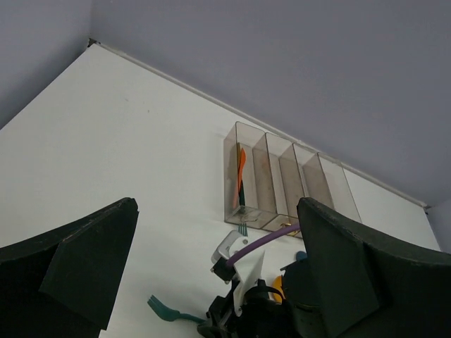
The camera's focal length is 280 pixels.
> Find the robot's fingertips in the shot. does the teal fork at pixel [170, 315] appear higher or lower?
The teal fork at pixel [170, 315] is lower in the shot.
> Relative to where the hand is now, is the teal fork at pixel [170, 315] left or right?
To bring the tool in line with the teal fork at pixel [170, 315], nudge it left.
